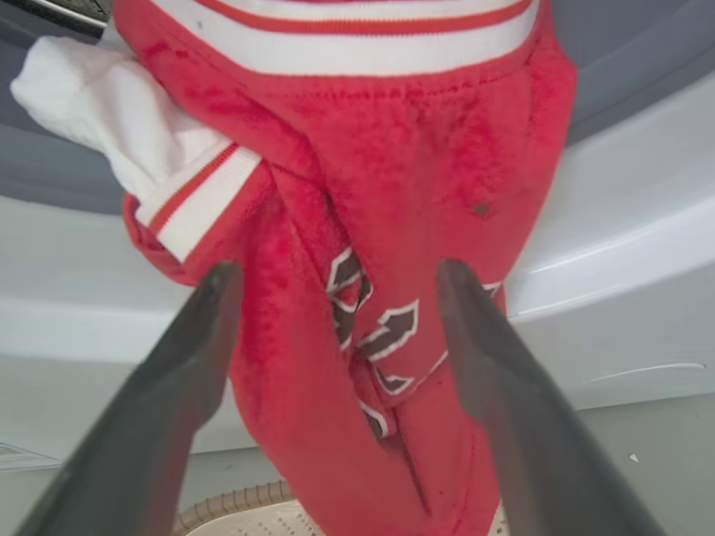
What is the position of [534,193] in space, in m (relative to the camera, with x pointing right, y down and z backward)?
(0.053, -0.022, -0.150)

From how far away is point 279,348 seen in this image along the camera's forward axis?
16.1 centimetres

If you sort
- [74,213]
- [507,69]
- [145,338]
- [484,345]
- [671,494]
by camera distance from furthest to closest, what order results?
[671,494]
[145,338]
[74,213]
[507,69]
[484,345]

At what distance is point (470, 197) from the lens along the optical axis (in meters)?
0.144

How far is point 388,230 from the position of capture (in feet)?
0.453

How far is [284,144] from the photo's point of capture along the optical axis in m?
0.133

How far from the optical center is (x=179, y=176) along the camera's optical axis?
14.4 cm

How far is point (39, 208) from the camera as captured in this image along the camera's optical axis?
0.574 feet

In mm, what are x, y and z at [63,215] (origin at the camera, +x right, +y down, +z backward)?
(-109, -19, -180)

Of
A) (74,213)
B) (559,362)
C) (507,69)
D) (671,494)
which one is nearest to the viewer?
(507,69)

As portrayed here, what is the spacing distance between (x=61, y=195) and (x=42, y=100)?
4.0 centimetres

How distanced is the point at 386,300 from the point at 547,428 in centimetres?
9.1

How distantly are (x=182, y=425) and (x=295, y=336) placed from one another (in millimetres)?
80

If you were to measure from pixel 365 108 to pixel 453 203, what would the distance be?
0.040 metres

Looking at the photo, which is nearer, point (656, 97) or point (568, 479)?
point (568, 479)

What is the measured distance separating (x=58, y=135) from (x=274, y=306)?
3.33 inches

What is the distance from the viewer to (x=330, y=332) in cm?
16.3

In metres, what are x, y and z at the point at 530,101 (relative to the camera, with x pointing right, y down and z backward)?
(0.048, -0.046, -0.135)

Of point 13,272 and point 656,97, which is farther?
point 13,272

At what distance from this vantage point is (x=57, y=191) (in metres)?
0.168

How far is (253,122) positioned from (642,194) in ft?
0.498

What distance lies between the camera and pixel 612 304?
0.226 meters

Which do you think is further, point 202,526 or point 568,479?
point 202,526
